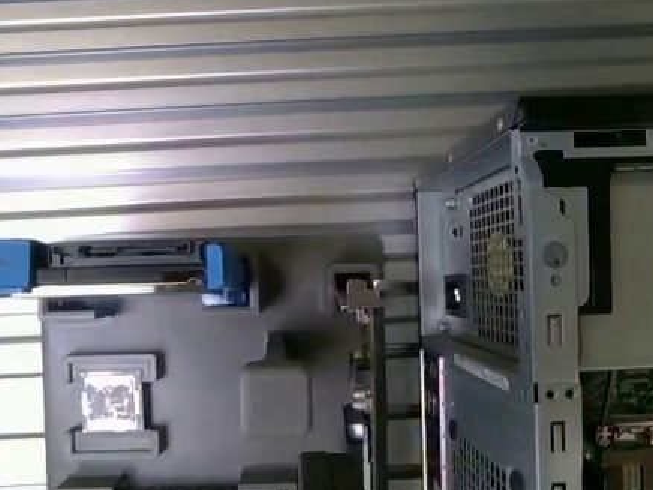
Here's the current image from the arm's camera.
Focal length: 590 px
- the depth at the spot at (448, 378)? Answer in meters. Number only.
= 0.314
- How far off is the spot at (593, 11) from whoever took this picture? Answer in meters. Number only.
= 0.403
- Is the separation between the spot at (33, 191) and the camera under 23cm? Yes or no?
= no
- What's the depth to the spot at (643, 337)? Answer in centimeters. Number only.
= 23.1
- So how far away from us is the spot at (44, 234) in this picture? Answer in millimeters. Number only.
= 368
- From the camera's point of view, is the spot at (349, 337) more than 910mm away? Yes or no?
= no
